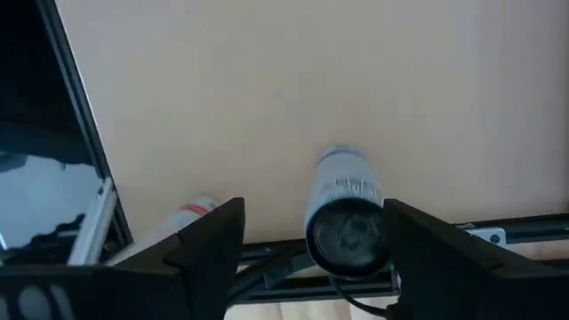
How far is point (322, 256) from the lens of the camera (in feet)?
0.572

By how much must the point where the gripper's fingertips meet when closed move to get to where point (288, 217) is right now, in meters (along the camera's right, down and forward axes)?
(-0.009, 0.047, 0.231)

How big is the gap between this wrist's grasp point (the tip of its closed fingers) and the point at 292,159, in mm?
214

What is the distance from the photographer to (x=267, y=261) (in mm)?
289

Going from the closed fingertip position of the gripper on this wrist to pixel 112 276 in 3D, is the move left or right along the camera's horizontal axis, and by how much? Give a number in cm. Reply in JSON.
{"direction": "left", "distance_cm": 3.4}

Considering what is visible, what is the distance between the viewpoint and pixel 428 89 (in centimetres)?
28.5

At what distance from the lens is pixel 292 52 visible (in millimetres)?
296

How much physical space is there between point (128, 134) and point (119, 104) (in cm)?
3.6

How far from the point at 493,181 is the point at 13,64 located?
55.2cm

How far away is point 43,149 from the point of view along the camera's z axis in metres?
0.357

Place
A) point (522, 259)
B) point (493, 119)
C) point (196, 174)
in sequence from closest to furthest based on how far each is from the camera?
1. point (522, 259)
2. point (493, 119)
3. point (196, 174)

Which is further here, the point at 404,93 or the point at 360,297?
the point at 360,297

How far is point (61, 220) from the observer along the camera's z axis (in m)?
0.377

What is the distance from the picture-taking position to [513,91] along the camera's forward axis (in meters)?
0.275

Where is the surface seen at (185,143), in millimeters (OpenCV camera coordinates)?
(-120, -21, 337)

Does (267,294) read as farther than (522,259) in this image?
Yes

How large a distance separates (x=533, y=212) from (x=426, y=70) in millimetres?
188

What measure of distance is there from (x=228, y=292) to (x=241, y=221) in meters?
0.023

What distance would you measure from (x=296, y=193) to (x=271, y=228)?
5.4 cm

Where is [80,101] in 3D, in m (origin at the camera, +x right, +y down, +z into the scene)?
(-0.246, -0.071, 0.339)

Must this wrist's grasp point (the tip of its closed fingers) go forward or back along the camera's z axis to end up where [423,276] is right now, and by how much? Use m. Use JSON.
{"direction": "back", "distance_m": 0.030}

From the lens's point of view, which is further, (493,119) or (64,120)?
(64,120)

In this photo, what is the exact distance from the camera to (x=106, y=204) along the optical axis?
1.158 feet

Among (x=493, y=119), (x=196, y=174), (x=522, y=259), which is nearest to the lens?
(x=522, y=259)

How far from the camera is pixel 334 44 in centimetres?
28.8

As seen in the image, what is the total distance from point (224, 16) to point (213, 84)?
0.071 m

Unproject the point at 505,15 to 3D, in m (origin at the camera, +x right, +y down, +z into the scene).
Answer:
(0.200, -0.134, 0.261)
